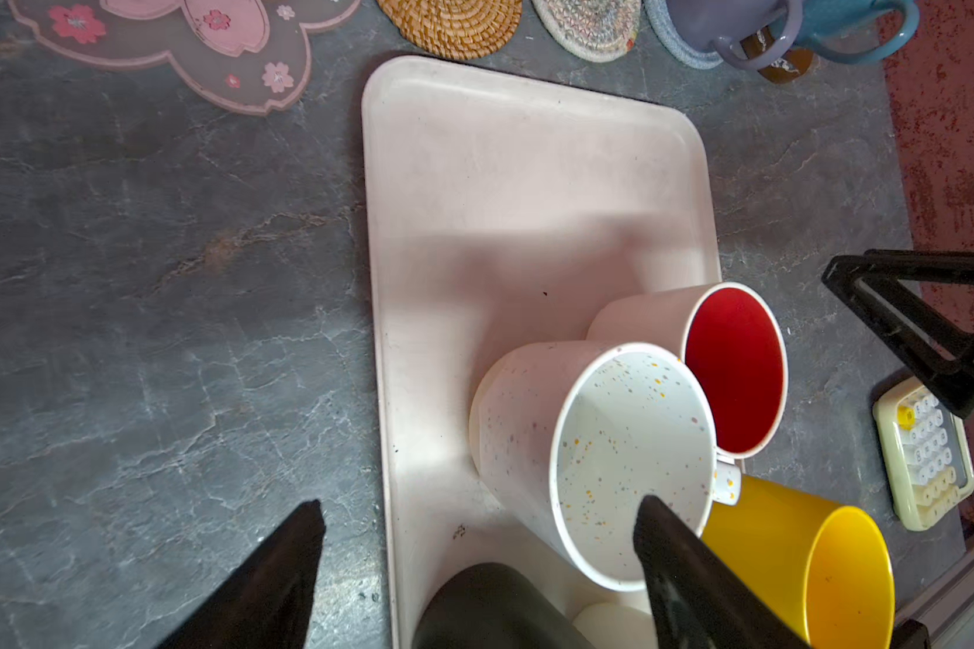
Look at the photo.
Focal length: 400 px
**Question:** In which direction and by how much should the end effector translate sideways to align with the speckled white cup? (in centimeters) Reply in plain English.
**Answer:** Around 7.4 cm right.

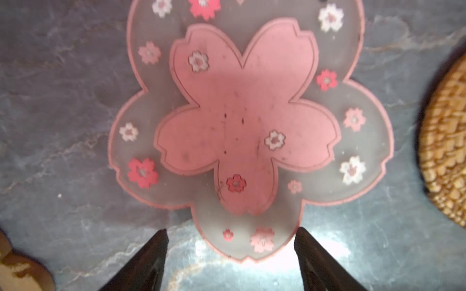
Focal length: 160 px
**Question:** In which direction and by how much should the end effector translate sideways to align with the flower coaster at column 250, row 131? (in centimeters) Reply in plain English.
**Answer:** Around 1.2 cm right.

